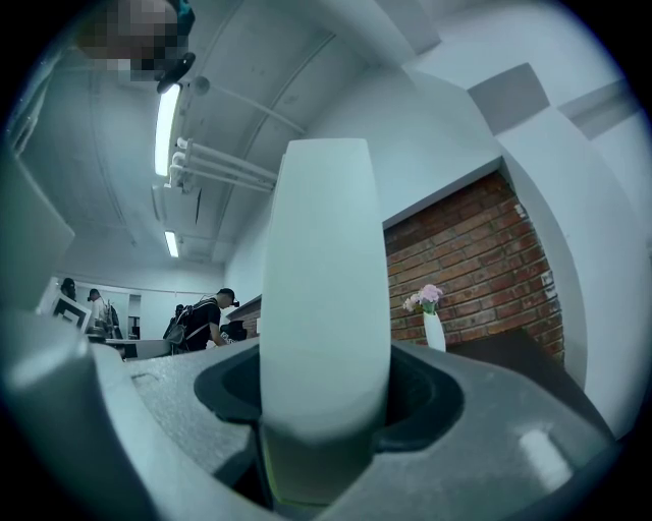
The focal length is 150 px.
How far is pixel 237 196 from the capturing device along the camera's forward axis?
2321 millimetres

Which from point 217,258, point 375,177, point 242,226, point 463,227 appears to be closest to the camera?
point 463,227

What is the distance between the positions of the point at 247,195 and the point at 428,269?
2.75 meters

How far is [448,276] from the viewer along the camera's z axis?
61.5 centimetres

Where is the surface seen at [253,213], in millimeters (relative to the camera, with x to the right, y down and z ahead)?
(-1327, -859, 2583)

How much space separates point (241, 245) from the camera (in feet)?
9.48

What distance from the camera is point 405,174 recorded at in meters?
0.69

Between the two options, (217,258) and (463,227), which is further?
(217,258)

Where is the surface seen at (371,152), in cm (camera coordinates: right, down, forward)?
(29.2, -70.2, 85.6)

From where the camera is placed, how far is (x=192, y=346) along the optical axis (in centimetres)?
110.0

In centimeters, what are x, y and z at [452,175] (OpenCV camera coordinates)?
(56.3, -37.8, 51.9)

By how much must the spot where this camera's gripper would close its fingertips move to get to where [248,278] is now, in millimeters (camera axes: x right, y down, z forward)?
(-1269, 242, 2244)

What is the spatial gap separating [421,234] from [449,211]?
0.19m

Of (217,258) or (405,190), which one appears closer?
(405,190)

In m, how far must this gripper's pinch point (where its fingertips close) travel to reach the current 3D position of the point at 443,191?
0.81

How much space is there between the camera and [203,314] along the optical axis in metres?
1.21

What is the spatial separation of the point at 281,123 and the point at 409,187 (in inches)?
69.03

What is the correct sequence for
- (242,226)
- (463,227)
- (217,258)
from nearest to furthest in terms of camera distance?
(463,227), (242,226), (217,258)

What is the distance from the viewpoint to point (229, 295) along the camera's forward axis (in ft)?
5.07

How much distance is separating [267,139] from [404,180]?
1841 mm

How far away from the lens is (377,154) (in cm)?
82.1

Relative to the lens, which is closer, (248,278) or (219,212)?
(248,278)

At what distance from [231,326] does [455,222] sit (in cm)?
289.4

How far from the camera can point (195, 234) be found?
3000 mm

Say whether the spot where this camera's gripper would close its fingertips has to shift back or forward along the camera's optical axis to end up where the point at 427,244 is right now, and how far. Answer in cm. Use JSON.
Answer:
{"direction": "forward", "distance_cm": 60.0}

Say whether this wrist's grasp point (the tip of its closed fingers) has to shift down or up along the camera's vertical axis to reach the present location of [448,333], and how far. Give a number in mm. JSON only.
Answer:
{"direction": "down", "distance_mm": 290}

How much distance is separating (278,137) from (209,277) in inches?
166.32
